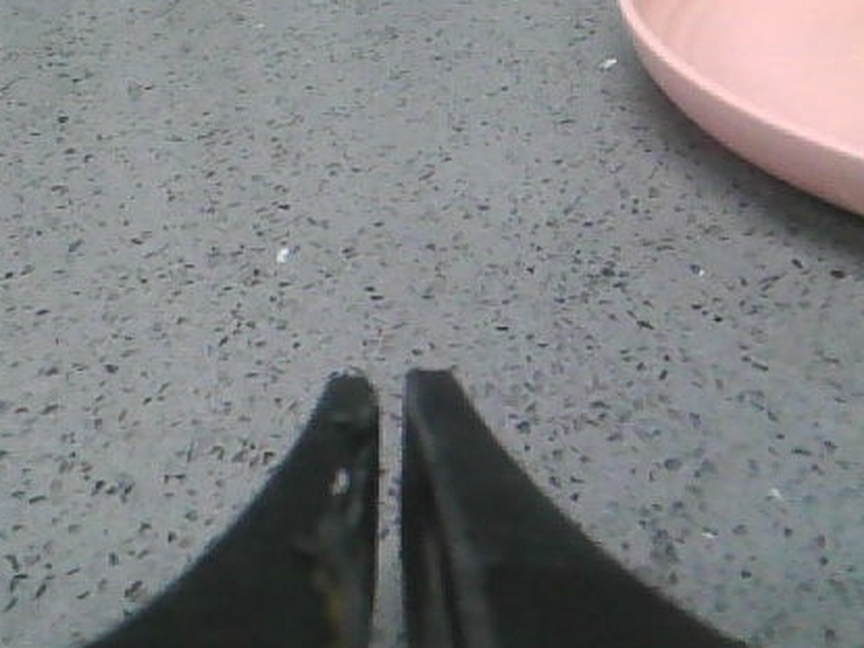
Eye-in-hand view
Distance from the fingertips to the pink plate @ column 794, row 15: 23.0 centimetres.
